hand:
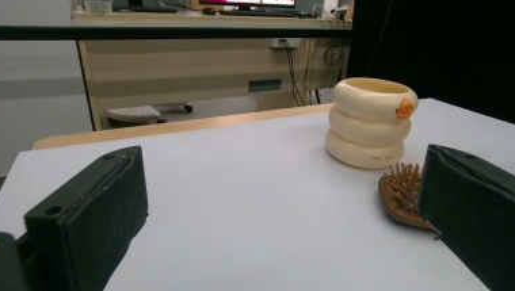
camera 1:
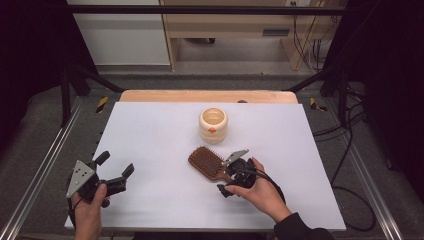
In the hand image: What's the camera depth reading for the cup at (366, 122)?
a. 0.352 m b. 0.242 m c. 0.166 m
a
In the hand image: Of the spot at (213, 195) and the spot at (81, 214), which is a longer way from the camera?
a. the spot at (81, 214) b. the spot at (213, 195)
b
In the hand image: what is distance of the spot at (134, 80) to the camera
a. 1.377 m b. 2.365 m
a
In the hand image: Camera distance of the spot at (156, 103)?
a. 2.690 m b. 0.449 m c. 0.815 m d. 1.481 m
d
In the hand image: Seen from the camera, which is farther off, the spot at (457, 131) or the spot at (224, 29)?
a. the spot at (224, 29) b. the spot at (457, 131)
a
